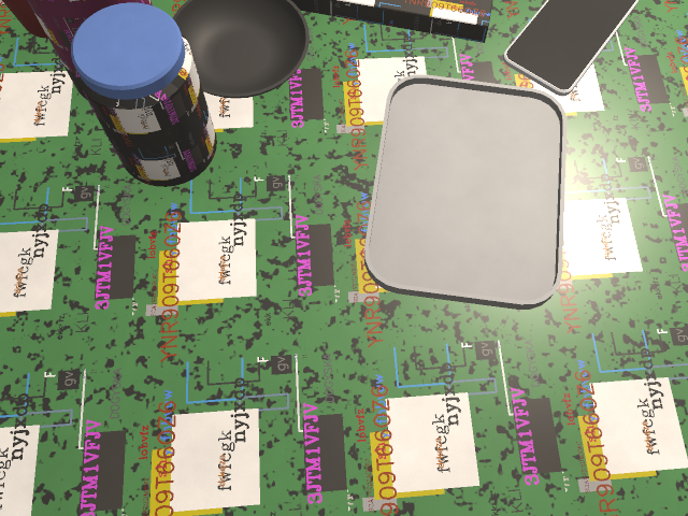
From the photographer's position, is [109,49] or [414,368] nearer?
[109,49]

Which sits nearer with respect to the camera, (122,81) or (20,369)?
(122,81)

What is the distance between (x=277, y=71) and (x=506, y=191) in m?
0.234

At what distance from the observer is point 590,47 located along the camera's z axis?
69.2cm

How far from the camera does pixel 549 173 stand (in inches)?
25.35

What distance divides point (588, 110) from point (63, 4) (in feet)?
1.461

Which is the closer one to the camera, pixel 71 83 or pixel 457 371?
pixel 457 371

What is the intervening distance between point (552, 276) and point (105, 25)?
0.389 m

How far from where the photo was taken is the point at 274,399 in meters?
0.571

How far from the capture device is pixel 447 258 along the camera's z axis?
2.010ft

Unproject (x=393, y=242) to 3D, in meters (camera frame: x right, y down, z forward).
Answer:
(0.042, -0.013, 0.619)

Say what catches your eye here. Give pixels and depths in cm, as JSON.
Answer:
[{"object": "jar", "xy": [145, 92], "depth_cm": 52.7}, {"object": "tray", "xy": [469, 194], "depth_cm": 63.6}, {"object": "bowl", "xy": [244, 43], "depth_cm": 70.0}]

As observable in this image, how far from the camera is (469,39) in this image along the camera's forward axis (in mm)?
703

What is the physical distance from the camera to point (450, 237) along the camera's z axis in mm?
620

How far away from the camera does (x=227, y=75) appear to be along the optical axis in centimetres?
68.5

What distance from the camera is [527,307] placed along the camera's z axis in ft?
1.949

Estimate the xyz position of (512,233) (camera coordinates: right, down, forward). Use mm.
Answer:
(141, -20, 621)

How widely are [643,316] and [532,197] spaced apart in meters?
0.135
